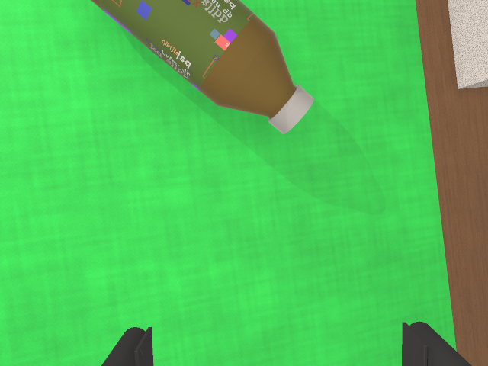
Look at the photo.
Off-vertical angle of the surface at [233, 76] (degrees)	54 degrees
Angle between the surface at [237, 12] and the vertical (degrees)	64 degrees
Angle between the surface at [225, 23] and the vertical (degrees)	87 degrees
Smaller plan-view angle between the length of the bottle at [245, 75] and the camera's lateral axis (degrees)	38 degrees
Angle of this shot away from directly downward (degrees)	13 degrees
